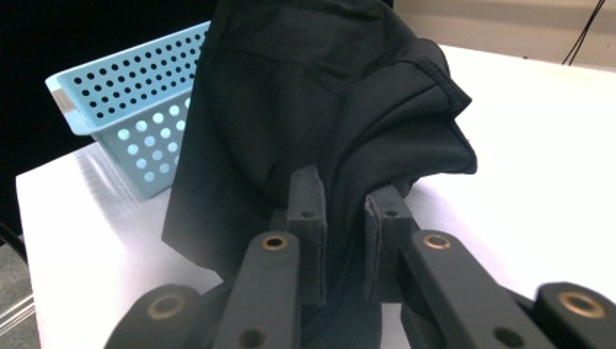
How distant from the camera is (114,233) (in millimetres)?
273

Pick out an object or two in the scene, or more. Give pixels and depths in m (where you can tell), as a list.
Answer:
- basket (137, 109)
- cloth (342, 146): 0.103 m

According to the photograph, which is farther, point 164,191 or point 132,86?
point 132,86

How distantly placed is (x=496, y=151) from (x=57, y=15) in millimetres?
1015

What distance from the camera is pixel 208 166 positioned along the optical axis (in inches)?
6.33

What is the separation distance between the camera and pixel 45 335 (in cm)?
21.0

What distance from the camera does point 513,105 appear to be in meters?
0.324

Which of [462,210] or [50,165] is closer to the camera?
[462,210]

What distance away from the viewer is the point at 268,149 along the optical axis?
140 mm

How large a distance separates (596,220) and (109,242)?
0.367 m

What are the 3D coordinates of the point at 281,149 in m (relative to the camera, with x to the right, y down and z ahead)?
(-0.011, -0.011, 0.134)

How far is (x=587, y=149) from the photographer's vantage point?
262 mm

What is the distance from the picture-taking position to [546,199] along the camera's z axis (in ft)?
0.755

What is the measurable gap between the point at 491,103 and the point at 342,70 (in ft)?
0.873

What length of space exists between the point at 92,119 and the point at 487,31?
4.864 ft

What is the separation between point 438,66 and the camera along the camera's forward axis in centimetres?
10.6

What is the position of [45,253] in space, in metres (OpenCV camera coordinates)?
(-0.222, 0.068, 0.266)

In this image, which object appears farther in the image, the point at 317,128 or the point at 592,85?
the point at 592,85
